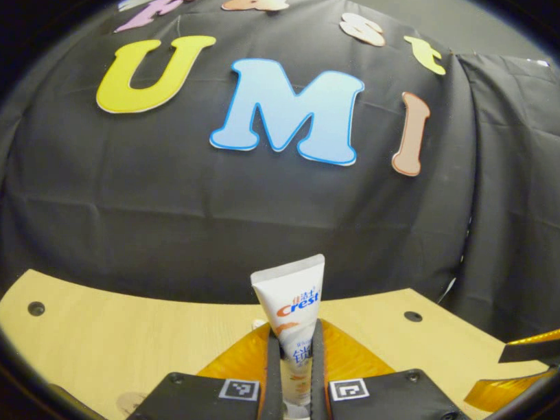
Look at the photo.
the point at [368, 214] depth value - 27.2 inches
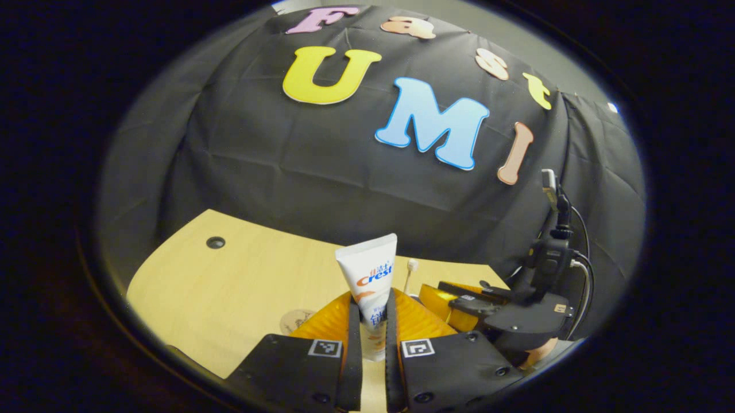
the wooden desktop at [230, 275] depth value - 12.8 inches
